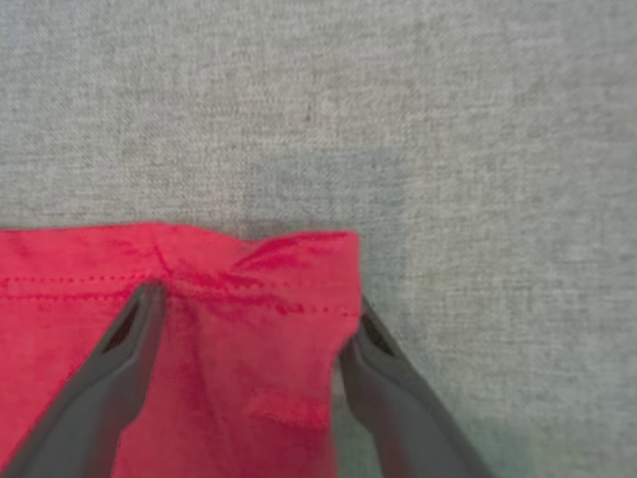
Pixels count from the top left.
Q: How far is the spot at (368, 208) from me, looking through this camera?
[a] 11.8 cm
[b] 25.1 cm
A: a
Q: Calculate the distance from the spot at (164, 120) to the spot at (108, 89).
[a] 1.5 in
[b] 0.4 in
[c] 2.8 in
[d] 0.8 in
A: d
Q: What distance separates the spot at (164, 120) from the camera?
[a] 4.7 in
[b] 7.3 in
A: a
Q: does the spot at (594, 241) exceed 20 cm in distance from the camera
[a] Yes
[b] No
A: b
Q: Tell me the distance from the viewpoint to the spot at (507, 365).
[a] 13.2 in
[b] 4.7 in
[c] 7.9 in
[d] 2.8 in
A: b
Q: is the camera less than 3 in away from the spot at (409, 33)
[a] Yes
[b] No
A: b
